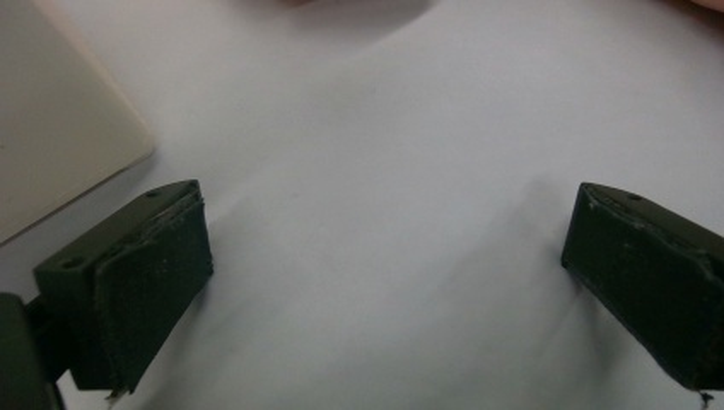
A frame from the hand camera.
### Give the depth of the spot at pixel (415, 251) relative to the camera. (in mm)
Depth: 100 millimeters.

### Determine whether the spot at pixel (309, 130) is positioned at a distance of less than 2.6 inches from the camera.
No.

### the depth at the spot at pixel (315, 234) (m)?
Looks like 0.101 meters.

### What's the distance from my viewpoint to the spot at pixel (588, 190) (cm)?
7.6 centimeters, roughly.

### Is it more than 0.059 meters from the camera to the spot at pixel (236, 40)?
Yes.

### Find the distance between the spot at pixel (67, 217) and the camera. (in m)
0.100 meters from the camera.

